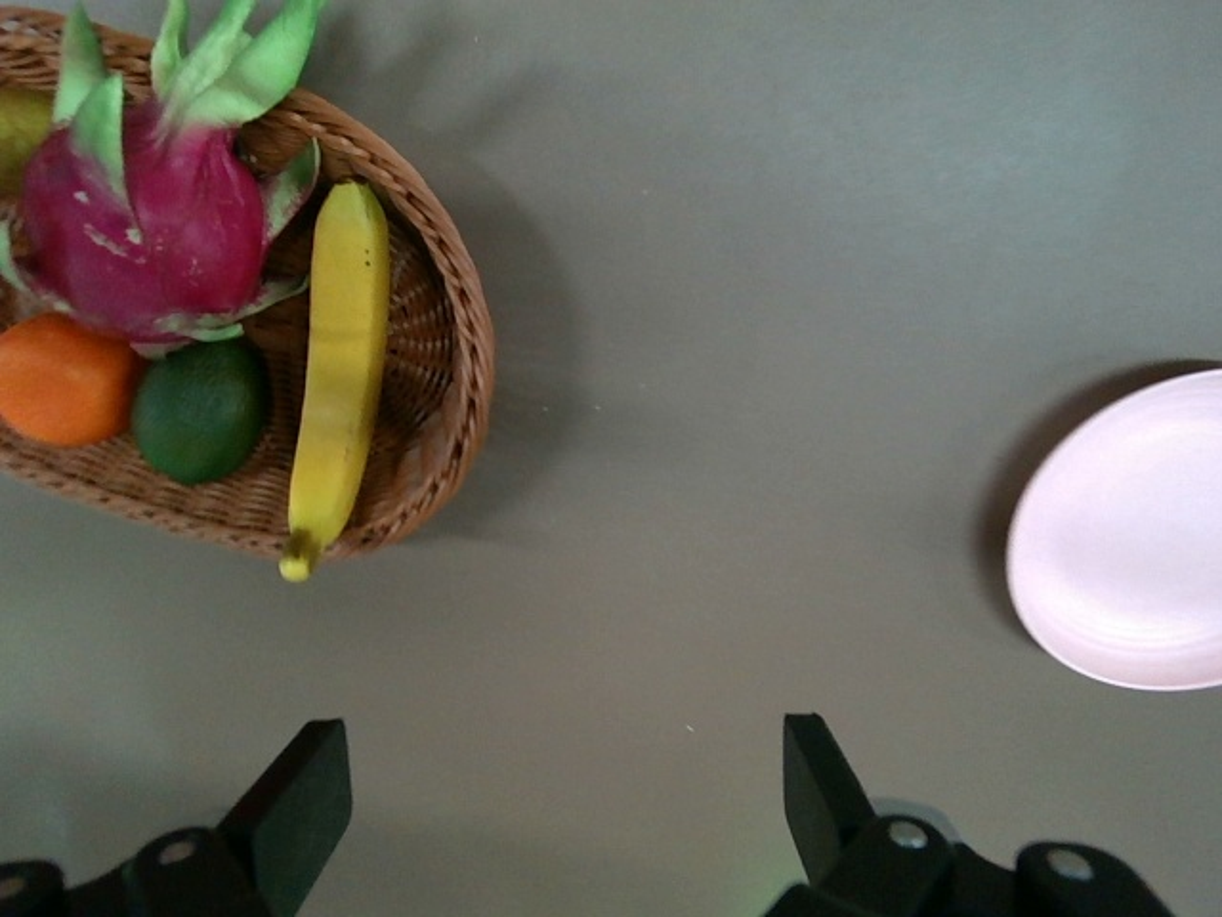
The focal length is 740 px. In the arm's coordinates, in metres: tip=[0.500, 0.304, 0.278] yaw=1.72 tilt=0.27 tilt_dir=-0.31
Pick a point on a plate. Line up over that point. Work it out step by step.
Plate: at (1114, 553)
Spot straight below the gripper: (649, 395)
Error right in the picture ~ 0.271 m
Error up in the picture ~ -0.088 m
Picture right, in the arm's axes = (cos(yaw), sin(yaw)) = (cos(1.72), sin(1.72)) = (-0.149, 0.989)
Picture up, in the arm's axes = (-sin(yaw), cos(yaw)) = (-0.989, -0.149)
Move = error right * picture right + error up * picture up = 0.271 * (-0.149, 0.989) + (-0.088) * (-0.989, -0.149) = (0.047, 0.281) m
Goal = tip + move = (0.500, 0.304) + (0.047, 0.281) = (0.547, 0.585) m
Distance to move = sqrt(0.047**2 + 0.281**2) = 0.285 m
Lined up before moving (within 0.02 m)? 0.285 >= 0.02, so no
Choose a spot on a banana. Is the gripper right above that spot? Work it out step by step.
Banana: at (350, 268)
Spot straight below the gripper: (649, 395)
Error right in the picture ~ -0.138 m
Error up in the picture ~ 0.078 m
Picture right, in the arm's axes = (cos(yaw), sin(yaw)) = (cos(1.72), sin(1.72)) = (-0.149, 0.989)
Picture up, in the arm's axes = (-sin(yaw), cos(yaw)) = (-0.989, -0.149)
Move = error right * picture right + error up * picture up = -0.138 * (-0.149, 0.989) + 0.078 * (-0.989, -0.149) = (-0.057, -0.148) m
Goal = tip + move = (0.500, 0.304) + (-0.057, -0.148) = (0.443, 0.156) m
Distance to move = sqrt((-0.057)**2 + (-0.148)**2) = 0.159 m
Lined up (within 0.02 m)? 0.159 >= 0.02, so no
